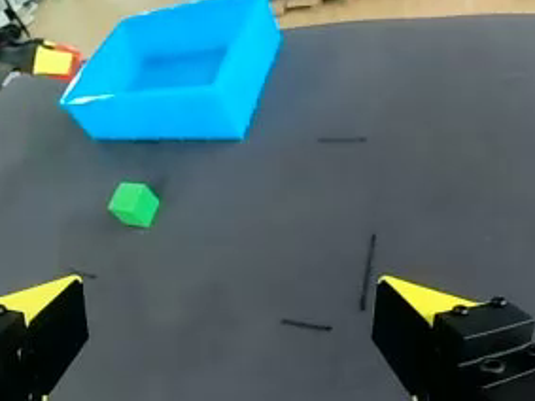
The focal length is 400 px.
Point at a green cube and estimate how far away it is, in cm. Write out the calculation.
Position in the image: (135, 201)
Edges: (109, 196), (158, 212)
Apparent size = √((158 − 109)² + (212 − 196)²) = 52 px
True size ≈ 4.9 cm
Depth = focal length × true size / apparent size = 400 × 4.9 / 52 = 37.7 cm
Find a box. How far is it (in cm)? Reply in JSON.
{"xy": [178, 69], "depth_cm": 51.9}
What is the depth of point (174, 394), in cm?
24.7
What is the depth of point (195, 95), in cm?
35.3
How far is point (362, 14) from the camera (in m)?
1.690
